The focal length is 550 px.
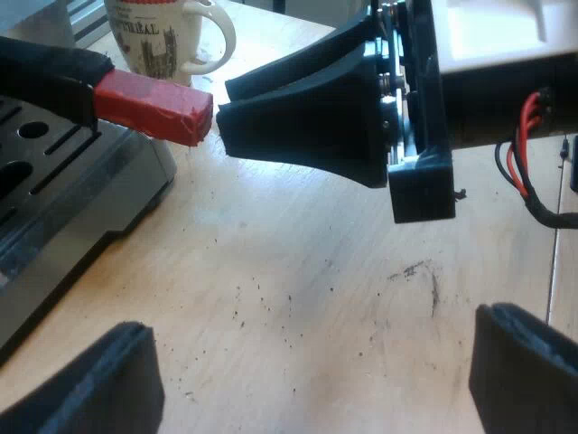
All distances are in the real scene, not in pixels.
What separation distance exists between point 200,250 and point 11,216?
115 millimetres

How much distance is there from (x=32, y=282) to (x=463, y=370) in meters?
0.244

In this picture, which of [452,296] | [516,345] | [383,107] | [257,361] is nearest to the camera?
[516,345]

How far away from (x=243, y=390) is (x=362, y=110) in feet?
0.568

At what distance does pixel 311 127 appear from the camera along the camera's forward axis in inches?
8.38

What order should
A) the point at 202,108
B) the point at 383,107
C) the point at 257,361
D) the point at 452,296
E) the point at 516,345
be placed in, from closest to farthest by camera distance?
the point at 516,345, the point at 383,107, the point at 202,108, the point at 257,361, the point at 452,296

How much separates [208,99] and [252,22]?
421 mm

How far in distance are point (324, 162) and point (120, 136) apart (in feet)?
0.618

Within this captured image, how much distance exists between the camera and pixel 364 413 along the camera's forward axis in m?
0.295

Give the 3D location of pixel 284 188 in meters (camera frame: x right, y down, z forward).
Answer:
(-0.009, -0.032, 0.419)

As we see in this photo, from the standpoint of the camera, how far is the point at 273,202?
0.408m

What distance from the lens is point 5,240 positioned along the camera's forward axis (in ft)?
0.949

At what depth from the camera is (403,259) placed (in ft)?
1.229

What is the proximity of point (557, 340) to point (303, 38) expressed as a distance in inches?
21.56

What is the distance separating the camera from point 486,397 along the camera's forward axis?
0.366 feet

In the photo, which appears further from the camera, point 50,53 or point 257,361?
point 257,361

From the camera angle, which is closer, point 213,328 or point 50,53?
point 50,53

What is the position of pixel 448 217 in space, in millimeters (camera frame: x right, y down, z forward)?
(48, -4, 172)

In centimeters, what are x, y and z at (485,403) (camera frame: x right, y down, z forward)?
(3.8, 3.5, 11.2)

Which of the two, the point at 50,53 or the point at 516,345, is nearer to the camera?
the point at 516,345

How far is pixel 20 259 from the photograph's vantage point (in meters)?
0.289

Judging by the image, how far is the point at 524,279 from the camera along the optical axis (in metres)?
0.369

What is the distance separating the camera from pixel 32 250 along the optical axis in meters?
0.295
